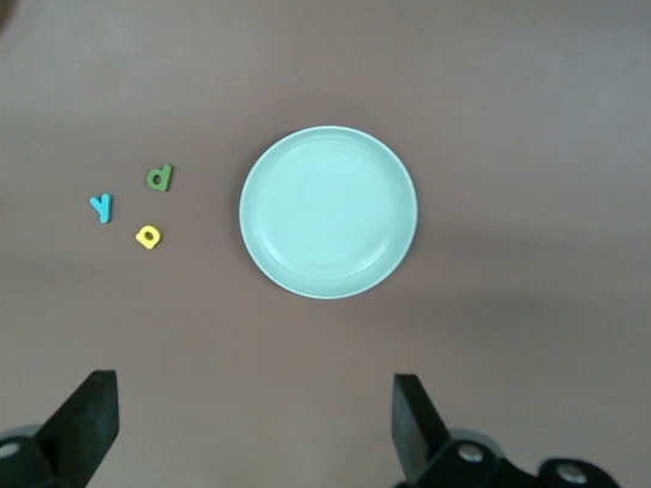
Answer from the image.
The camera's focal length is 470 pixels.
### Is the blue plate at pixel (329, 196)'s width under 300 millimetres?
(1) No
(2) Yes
2

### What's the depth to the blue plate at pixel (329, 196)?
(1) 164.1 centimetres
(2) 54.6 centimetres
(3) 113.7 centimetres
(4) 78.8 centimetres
2

